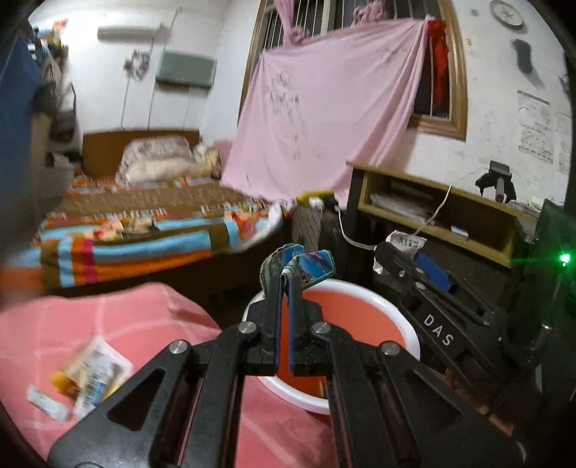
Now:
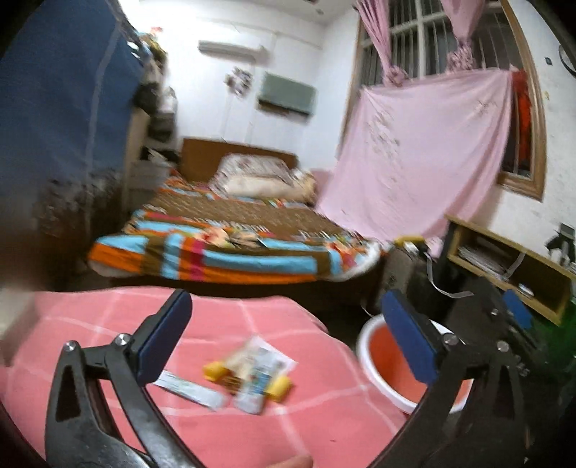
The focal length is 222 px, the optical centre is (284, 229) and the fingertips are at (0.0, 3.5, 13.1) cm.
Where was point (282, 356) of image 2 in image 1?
[119, 358]
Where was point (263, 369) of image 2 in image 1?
[97, 377]
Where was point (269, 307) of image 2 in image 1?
[126, 299]
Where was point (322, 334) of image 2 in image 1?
[175, 325]
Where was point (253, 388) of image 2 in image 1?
[87, 399]
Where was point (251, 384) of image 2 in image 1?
[86, 395]
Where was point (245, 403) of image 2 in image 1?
[81, 416]
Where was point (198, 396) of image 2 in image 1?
[49, 410]
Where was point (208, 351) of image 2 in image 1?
[60, 359]
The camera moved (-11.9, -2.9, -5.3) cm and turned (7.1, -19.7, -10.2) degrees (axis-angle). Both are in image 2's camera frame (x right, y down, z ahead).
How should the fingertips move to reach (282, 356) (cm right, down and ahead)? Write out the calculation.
In image 1: (119, 358)
Lens distortion: too large to triangulate
Estimated depth ≈ 22.3 cm
Right of the camera ≈ -0.1 cm
Down from the camera ≈ 14.4 cm
From the fingertips = (right, down, depth) - fingertips = (-0.1, 14.4, 22.3) - (0.0, 3.5, 13.1) = (-0.1, 10.9, 9.2) cm
If I closed now, would that point be between the fingertips? no
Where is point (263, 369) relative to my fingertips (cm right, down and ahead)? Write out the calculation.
In image 1: (97, 377)
Lens distortion: too large to triangulate
Estimated depth ≈ 19.6 cm
Right of the camera ≈ -2.2 cm
Down from the camera ≈ 14.5 cm
From the fingertips = (right, down, depth) - fingertips = (-2.2, 14.5, 19.6) - (0.0, 3.5, 13.1) = (-2.2, 11.0, 6.5) cm
If I closed now, would that point be between the fingertips? no
